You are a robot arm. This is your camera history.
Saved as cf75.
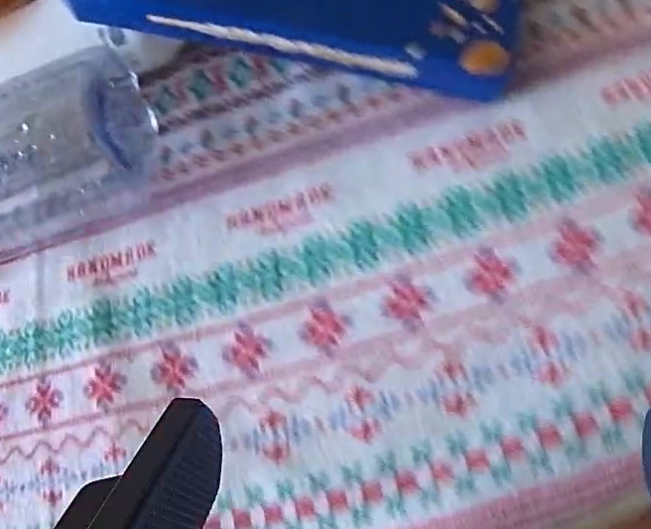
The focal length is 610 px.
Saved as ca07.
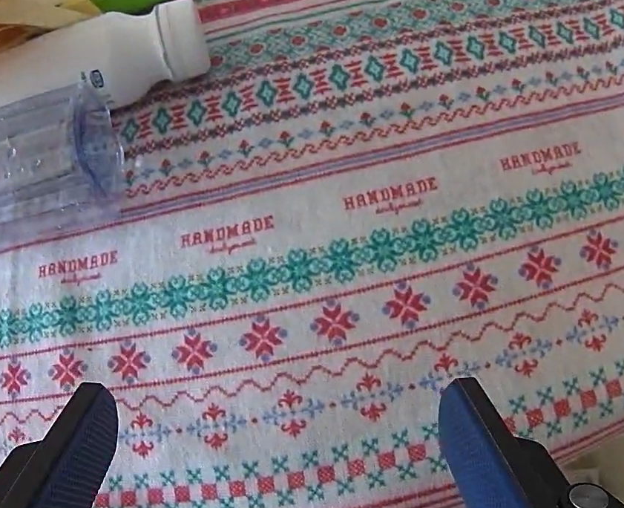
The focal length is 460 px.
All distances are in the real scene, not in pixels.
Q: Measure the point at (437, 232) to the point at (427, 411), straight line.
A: Approximately 0.069 m.
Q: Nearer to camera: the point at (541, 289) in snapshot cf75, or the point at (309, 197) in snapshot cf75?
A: Going with the point at (541, 289) in snapshot cf75.
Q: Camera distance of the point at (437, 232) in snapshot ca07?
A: I'd estimate 0.207 m.
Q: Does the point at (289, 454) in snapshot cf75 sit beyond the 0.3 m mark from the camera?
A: No
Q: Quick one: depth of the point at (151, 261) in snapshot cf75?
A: Maybe 0.257 m.
